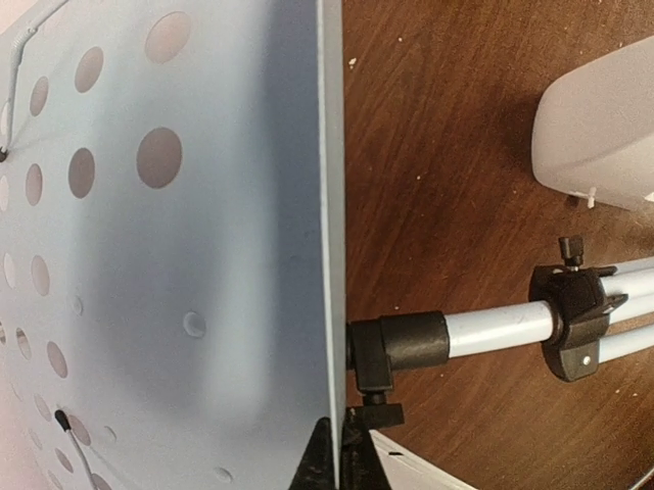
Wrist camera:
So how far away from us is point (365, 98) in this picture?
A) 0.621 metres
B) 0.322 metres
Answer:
B) 0.322 metres
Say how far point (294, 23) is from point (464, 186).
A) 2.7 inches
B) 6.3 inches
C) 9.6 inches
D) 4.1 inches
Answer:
C) 9.6 inches
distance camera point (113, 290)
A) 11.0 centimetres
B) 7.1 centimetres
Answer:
A) 11.0 centimetres
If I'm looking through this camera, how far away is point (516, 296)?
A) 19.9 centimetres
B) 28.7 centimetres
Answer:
B) 28.7 centimetres
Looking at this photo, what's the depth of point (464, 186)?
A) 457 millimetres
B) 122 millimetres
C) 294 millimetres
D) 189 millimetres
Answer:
C) 294 millimetres
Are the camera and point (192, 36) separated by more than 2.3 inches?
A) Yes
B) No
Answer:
A) Yes
